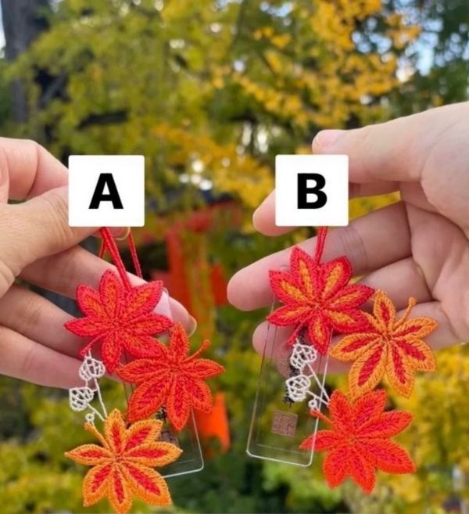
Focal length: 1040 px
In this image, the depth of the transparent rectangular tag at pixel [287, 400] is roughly 0.36 m.
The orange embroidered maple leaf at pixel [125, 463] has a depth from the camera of 0.34 m.
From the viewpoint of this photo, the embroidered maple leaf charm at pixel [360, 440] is 0.34 m away.
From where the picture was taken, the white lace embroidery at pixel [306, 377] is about 0.35 m away.
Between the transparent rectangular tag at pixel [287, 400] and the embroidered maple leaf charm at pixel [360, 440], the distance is 0.03 m.
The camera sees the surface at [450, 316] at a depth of 0.36 m.
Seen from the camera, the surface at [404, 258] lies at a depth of 0.38 m.
